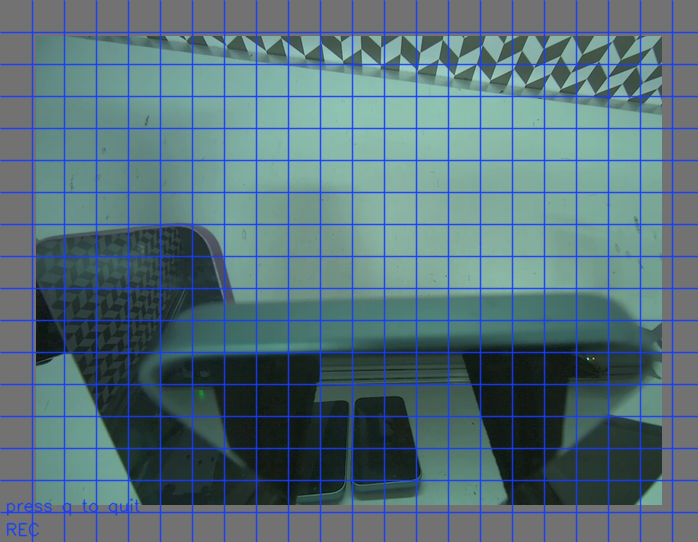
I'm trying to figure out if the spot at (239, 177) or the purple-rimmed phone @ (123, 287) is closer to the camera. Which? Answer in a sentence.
The purple-rimmed phone @ (123, 287) is closest.

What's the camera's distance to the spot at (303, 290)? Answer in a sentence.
The spot at (303, 290) sits about 0.266 metres away.

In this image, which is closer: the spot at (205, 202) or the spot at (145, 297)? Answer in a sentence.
The spot at (145, 297) is closer.

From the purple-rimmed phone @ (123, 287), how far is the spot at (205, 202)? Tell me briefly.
0.195 metres or so.

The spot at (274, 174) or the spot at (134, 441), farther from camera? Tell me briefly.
The spot at (274, 174).

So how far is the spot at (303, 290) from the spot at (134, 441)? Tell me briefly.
0.150 metres

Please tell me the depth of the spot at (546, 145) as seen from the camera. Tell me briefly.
0.304 metres from the camera.

